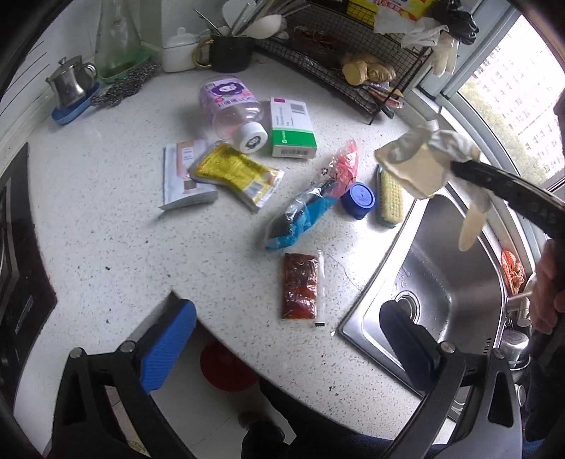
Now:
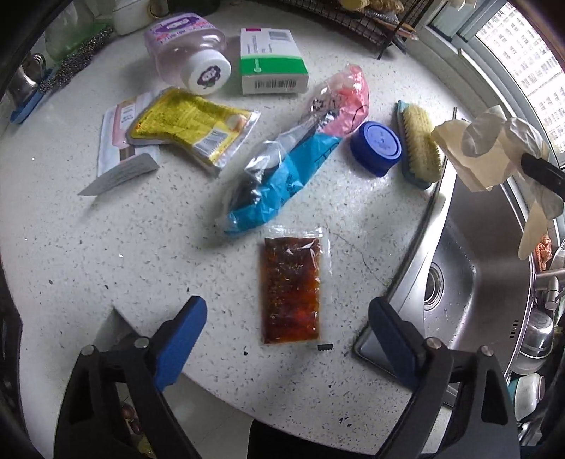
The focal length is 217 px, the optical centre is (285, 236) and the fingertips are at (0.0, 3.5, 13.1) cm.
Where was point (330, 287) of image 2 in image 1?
[323, 287]
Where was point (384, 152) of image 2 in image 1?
[362, 203]
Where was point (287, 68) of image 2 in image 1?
[303, 141]
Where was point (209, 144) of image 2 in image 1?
[252, 190]
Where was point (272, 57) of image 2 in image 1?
[294, 130]
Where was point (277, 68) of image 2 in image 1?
[297, 140]
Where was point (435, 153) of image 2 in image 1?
[400, 203]
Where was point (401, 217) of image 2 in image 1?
[372, 246]
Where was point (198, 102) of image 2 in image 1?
[243, 159]
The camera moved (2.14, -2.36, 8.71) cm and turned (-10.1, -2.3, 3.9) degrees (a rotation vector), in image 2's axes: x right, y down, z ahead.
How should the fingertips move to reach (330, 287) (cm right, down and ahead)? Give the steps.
In image 1: (323, 287)
Lens distortion: small
With the camera's turn undone = (323, 287) rotated by (10.1, 2.3, -3.9) degrees = (333, 245)
Parallax in y = 245 - 287 = -42 px
Pixels from centre = 245 - 236 = 9 px
Depth = (focal length * move down - pixels from centre * move ahead) / parallax = (217 * (-2.36) - 9 * 8.71) / (-42) = (-512.12 - 78.39) / (-42) = -590.51 / (-42) = 14.1 cm
Right of the camera = (x - centre x) * depth / focal length = (330 - 285) * 14.1 / 217 = 2.9 cm
Down from the camera = (y - centre y) * depth / focal length = (287 - 236) * 14.1 / 217 = 3.3 cm
From the fingertips = (right, down, depth) - fingertips = (2.9, 3.3, 14.1) - (0.0, 3.5, 13.1) = (2.9, -0.2, 1.0) cm
Between the fingers? maybe
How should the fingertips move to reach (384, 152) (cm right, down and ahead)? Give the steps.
In image 1: (362, 203)
Lens distortion: too large to triangulate
Depth by eye ≈ 14.8 cm
Right of the camera ≈ 7.7 cm
Down from the camera ≈ -6.6 cm
From the fingertips = (right, down, depth) - fingertips = (7.7, -6.6, 14.8) - (0.0, 3.5, 13.1) = (7.7, -10.1, 1.7) cm
Between the fingers? no
